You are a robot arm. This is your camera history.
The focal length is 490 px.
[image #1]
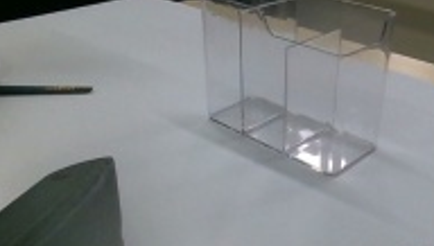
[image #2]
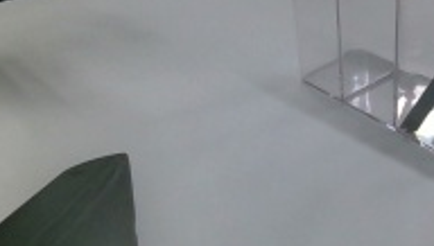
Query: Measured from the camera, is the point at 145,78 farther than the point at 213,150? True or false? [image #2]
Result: true
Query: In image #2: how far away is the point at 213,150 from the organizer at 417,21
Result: approx. 12.7 cm
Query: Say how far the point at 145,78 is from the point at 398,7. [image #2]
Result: approx. 20.1 cm
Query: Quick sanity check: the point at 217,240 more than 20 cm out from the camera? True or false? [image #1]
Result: true
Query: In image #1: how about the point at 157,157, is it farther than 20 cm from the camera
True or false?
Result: true
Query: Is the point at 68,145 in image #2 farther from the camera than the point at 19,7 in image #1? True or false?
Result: false
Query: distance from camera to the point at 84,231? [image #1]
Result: approx. 7.7 cm
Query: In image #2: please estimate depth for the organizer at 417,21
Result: approx. 21.1 cm
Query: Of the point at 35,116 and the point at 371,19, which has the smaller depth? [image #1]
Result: the point at 371,19
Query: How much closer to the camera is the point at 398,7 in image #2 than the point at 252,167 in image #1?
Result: 12.4 cm
